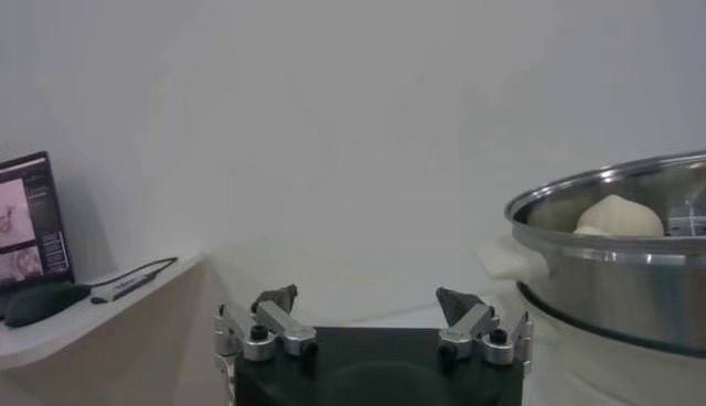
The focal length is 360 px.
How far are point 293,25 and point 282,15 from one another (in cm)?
2.7

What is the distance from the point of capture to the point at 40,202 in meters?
0.67

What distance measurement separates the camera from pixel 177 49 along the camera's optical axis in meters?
0.68

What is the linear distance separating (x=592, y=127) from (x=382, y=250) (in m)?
0.42

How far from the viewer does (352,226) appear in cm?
68.9

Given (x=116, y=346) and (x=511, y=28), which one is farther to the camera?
(x=116, y=346)

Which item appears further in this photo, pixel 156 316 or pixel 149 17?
pixel 156 316

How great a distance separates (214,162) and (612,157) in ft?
2.35

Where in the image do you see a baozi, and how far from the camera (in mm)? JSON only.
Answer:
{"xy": [618, 216], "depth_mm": 376}

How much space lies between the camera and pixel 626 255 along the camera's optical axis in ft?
0.75

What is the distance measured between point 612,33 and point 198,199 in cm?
78.9

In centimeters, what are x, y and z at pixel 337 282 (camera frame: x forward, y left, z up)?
(70.8, 3.5, -15.3)

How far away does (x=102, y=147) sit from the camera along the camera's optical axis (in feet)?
2.37

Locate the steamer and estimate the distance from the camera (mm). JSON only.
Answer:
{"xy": [618, 276], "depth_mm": 234}

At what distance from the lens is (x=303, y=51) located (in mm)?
651

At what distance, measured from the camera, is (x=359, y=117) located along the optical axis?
65.8 centimetres

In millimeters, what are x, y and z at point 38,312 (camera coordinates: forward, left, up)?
(486, 429, -146)

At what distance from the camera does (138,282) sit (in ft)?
1.73

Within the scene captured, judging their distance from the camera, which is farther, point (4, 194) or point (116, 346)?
point (116, 346)
